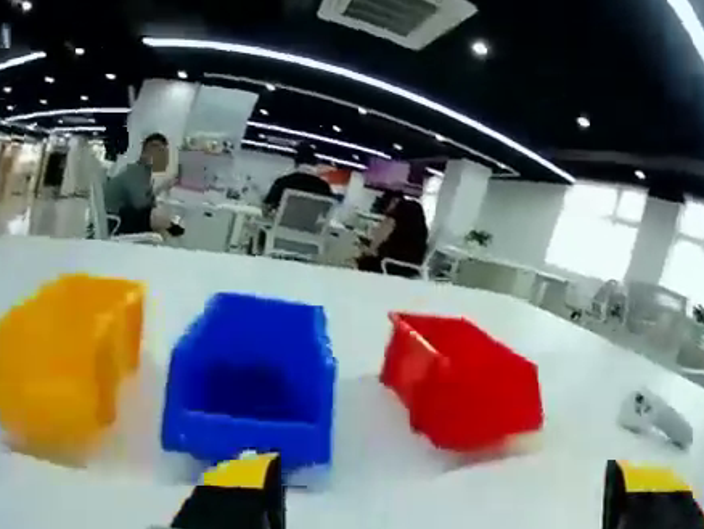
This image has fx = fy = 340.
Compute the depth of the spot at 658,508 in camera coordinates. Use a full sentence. The camera is separated from the spot at 658,508 by 4.0 cm.
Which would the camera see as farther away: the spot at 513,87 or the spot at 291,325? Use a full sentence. Between the spot at 513,87 and the spot at 291,325, the more distant from the lens is the spot at 513,87.
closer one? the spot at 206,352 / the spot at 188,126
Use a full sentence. Between the spot at 206,352 and the spot at 188,126, the one more in the foreground is the spot at 206,352.
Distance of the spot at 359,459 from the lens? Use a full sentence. In camera coordinates, the spot at 359,459 has a depth of 23.1 cm.
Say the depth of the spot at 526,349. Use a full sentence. The z-distance from the camera to the spot at 526,349 is 57.2 cm.
